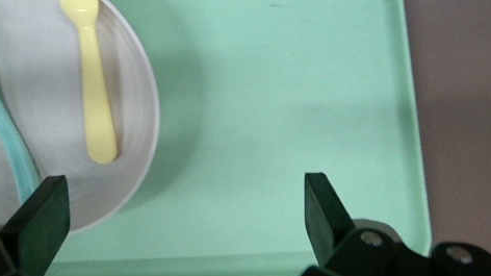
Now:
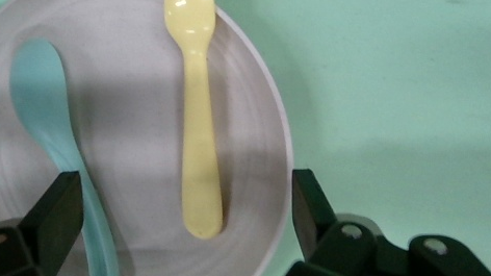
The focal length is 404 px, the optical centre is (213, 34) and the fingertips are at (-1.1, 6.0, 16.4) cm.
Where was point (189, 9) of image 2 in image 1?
out of view
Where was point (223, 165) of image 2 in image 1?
[115, 111]
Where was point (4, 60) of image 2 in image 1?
out of view
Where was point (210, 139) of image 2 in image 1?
[103, 91]
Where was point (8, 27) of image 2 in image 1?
out of view
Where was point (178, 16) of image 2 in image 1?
out of view
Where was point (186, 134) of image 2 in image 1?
[85, 89]
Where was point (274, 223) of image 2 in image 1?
[148, 149]
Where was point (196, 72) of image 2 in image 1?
[88, 42]
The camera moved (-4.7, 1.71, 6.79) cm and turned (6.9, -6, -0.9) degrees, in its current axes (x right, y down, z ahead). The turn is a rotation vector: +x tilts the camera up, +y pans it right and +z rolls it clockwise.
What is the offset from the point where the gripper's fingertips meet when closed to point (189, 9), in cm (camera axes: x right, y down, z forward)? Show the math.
Same point in image 1: out of view, so can't triangulate
Depth by eye ≈ 19.7 cm
Right of the camera = (x - centre x) * depth / focal length = (189 - 213) * 19.7 / 404 = -1.2 cm
Down from the camera = (y - centre y) * depth / focal length = (9 - 34) * 19.7 / 404 = -1.2 cm
Offset = (right, down, depth) - fingertips = (-1.2, -1.2, 19.7) - (-1.1, 6.0, 16.4) = (-0.1, -7.2, 3.3) cm
Between the fingers? no
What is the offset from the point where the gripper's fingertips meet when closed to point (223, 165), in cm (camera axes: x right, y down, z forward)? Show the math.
Same point in image 1: (115, 111)
Lens distortion: small
Corrected for the turn = (115, 111) rotated by (-6.9, 6, 0.9) degrees = (155, 160)
Shift in x = 155 - 223 = -68 px
Pixels from centre = 155 - 213 = -58 px
Depth = (focal length * move right - pixels from centre * move ahead) / shift = (404 * (-4.7) - (-58) * 6.79) / (-68) = (-1898.8 - (-393.82)) / (-68) = -1504.98 / (-68) = 22.1 cm
Right of the camera = (x - centre x) * depth / focal length = (223 - 213) * 22.1 / 404 = 0.5 cm
Down from the camera = (y - centre y) * depth / focal length = (165 - 34) * 22.1 / 404 = 7.2 cm
Offset = (right, down, depth) - fingertips = (0.5, 7.2, 22.1) - (-1.1, 6.0, 16.4) = (1.6, 1.2, 5.7) cm
Between the fingers? no
